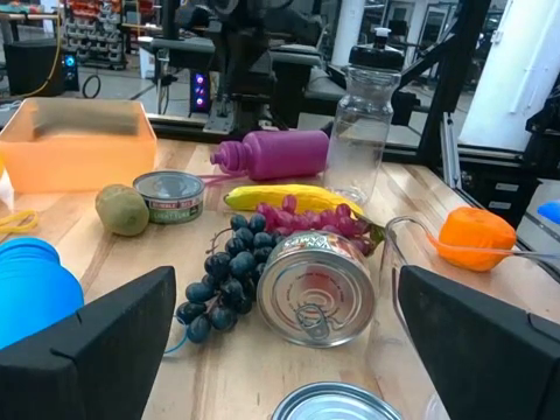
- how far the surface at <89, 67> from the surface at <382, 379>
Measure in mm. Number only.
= 5996
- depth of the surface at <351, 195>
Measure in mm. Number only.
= 548
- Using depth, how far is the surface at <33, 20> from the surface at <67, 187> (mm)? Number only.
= 5164
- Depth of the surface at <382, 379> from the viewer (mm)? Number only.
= 274
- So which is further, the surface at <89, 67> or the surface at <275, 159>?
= surface at <89, 67>
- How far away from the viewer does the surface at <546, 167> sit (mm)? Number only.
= 832
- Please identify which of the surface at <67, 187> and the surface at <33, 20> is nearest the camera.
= surface at <67, 187>
